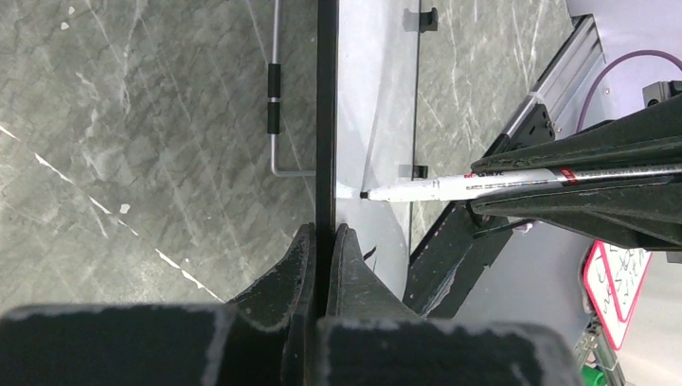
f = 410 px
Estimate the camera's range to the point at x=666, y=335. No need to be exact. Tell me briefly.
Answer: Depth: 36 inches.
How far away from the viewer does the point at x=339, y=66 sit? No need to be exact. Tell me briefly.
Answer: Roughly 5 inches from the viewpoint.
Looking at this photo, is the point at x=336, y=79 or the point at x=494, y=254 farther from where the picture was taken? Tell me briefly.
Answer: the point at x=494, y=254
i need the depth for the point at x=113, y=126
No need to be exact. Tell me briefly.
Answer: The depth is 11 inches.
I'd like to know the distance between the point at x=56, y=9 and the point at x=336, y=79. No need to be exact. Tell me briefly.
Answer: 9 inches
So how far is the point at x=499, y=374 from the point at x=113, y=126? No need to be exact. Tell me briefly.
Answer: Estimated: 12 inches.
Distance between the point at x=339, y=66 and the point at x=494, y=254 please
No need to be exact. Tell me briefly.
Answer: About 20 inches.
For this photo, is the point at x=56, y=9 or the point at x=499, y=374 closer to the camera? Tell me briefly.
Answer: The closer one is the point at x=499, y=374.
